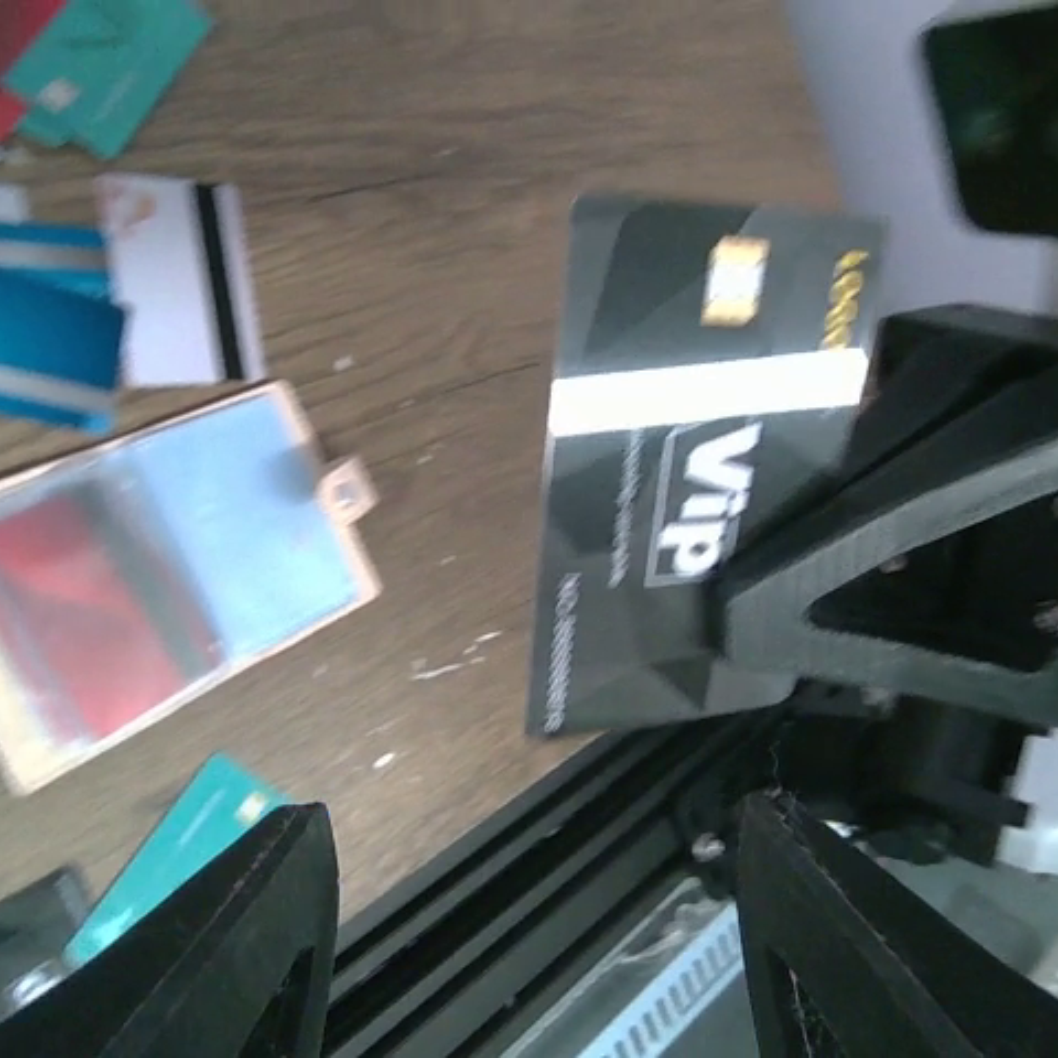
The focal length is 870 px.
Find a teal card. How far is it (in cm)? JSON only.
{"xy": [223, 803], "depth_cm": 34.7}
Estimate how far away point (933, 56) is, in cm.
15.3
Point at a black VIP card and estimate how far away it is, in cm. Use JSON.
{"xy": [717, 329], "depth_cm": 12.6}
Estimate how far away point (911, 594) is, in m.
0.177
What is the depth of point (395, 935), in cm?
38.9
